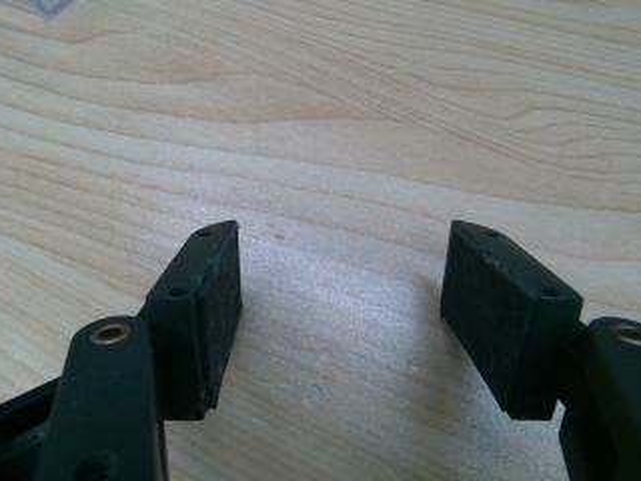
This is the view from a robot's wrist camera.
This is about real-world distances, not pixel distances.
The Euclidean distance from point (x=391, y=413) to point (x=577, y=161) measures 9.6 centimetres.
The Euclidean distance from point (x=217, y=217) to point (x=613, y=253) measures 10.8 centimetres.
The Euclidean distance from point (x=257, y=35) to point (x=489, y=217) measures 10.6 centimetres.
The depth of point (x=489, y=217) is 12.3 centimetres.
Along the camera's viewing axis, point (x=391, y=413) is 9.6 centimetres out.
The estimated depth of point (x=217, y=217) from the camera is 12.0 centimetres.
